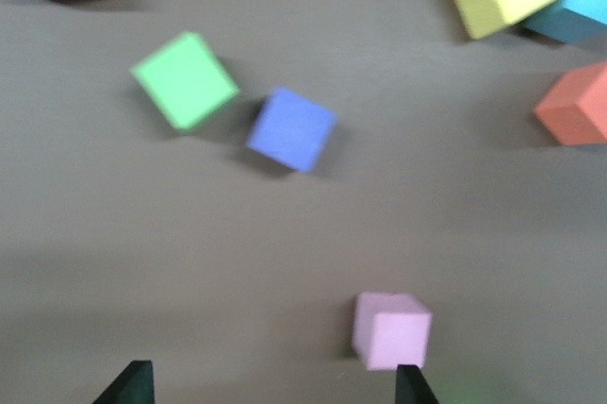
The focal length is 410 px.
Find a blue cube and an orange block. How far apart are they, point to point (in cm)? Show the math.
Blue cube: at (292, 129), depth ~ 36.9 cm
Orange block: at (590, 104), depth ~ 40.5 cm
Difference in the image plane ~ 29.6 cm
Depth difference = 40.5 - 36.9 = 3.6 cm
Straight-line distance = sqrt(difference in the image plane**2 + depth difference**2) = sqrt(29.6**2 + 3.6**2) = 29.8 cm
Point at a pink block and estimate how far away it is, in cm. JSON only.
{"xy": [391, 331], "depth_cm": 40.6}
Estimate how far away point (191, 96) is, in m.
0.349
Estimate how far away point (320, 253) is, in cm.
45.2
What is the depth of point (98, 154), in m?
0.400
